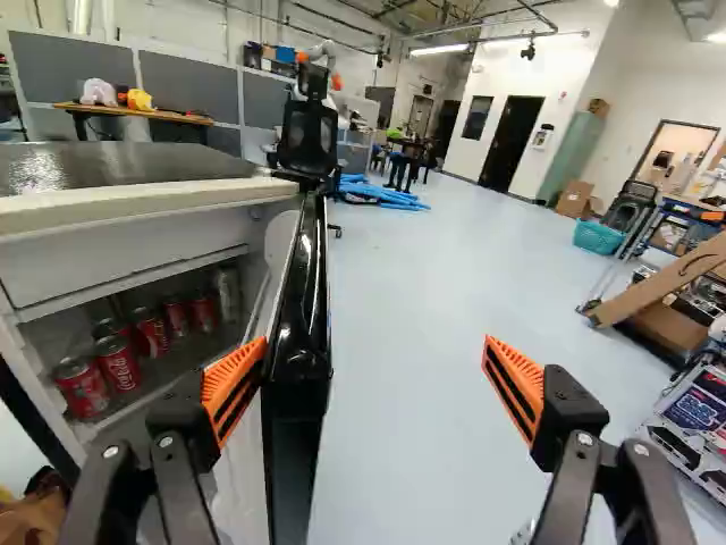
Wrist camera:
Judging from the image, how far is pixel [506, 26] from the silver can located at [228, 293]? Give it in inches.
347.1
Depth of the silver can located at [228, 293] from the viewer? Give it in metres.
0.685
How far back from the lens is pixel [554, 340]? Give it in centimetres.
168.4
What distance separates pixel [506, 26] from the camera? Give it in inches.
242.5
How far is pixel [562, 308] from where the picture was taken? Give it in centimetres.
206.3
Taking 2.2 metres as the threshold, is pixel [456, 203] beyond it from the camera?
yep
